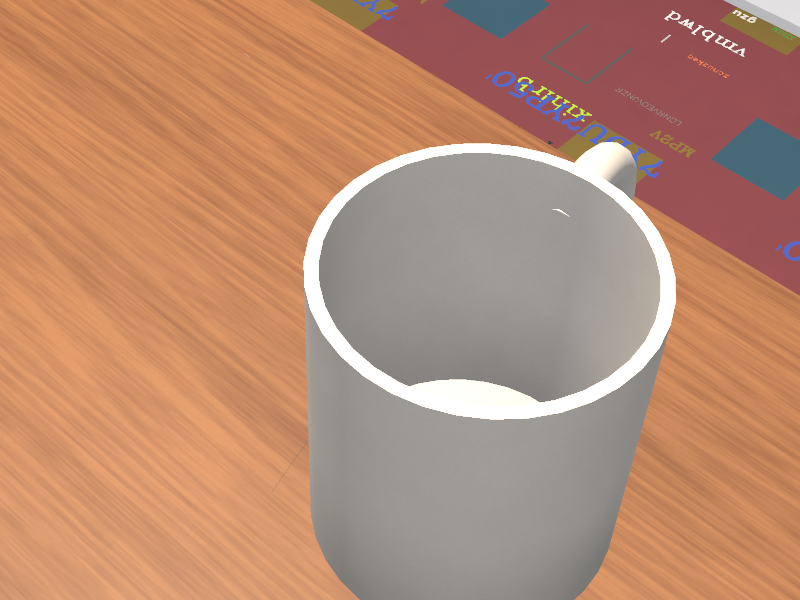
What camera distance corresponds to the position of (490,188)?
30.4 cm

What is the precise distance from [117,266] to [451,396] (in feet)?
0.335

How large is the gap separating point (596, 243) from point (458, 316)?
0.049 meters

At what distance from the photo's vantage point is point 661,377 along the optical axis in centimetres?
36.3

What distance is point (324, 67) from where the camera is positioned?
44.2 cm

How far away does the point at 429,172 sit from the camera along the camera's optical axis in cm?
29.8

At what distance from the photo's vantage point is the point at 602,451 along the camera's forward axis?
271 millimetres

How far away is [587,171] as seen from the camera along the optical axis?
294 mm

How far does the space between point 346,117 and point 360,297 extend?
12.6 centimetres

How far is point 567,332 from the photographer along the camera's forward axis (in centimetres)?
32.7

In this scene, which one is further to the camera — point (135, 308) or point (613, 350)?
point (135, 308)

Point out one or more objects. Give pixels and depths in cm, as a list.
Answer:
- mug (486, 326): 33.9 cm

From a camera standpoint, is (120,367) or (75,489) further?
(120,367)

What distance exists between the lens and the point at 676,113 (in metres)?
1.410

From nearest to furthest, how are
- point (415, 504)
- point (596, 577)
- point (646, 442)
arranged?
1. point (415, 504)
2. point (596, 577)
3. point (646, 442)

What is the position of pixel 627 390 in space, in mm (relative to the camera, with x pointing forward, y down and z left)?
(260, 17, -43)

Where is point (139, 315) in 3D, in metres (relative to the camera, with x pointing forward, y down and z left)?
(0.371, 0.004, 0.070)

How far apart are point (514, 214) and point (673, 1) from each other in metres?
1.296
